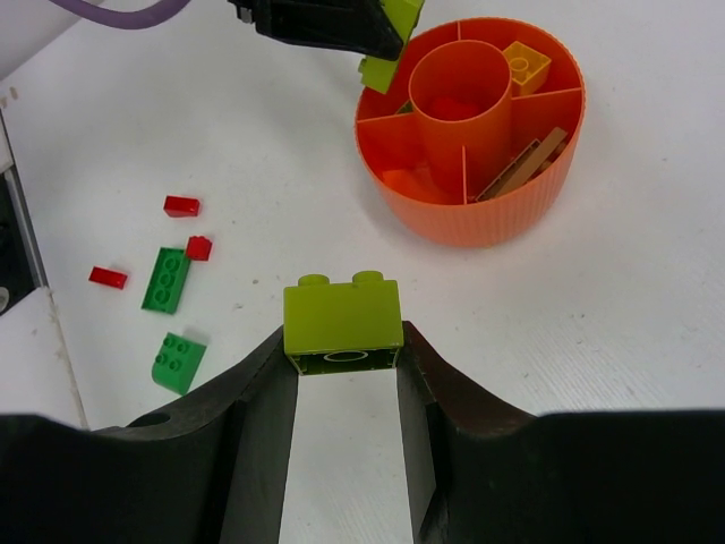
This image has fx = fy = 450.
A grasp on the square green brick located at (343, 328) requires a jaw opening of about 3 centimeters.
